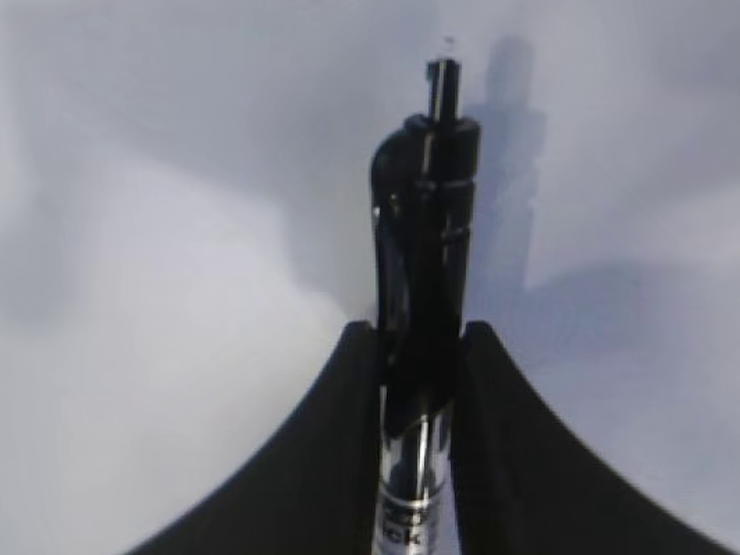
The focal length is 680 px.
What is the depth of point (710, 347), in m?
0.128
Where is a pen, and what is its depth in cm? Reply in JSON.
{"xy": [424, 212], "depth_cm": 9.8}
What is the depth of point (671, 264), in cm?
12.3
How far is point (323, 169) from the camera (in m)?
0.119
